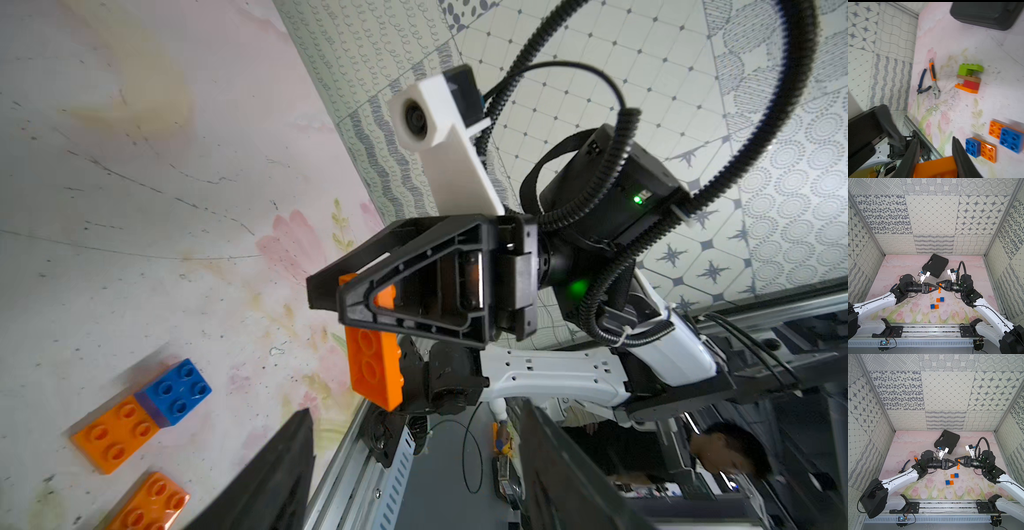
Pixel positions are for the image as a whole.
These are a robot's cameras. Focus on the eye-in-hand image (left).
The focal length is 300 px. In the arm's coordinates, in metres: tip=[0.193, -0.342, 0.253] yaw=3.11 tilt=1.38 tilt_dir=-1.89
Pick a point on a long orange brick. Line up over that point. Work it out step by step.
Long orange brick: at (372, 367)
Spot straight below the gripper: (104, 492)
Gap right in the image: about 0.029 m
Gap up in the image: about 0.042 m
Image right, in the arm's axes = (cos(yaw), sin(yaw)) = (cos(3.11), sin(3.11)) = (-1.000, 0.032)
Image up, in the arm's axes = (-sin(yaw), cos(yaw)) = (-0.032, -1.000)
Move = gap right * image right + gap up * image up = 0.029 * (-1.000, 0.032) + 0.042 * (-0.032, -1.000) = (-0.030, -0.041) m
Target = tip + move = (0.193, -0.342) + (-0.030, -0.041) = (0.163, -0.383) m
Distance to move = sqrt((-0.030)^2 + (-0.041)^2) = 0.051 m
Lined up before moving (within 0.02 m)? 0.051 >= 0.02, so no
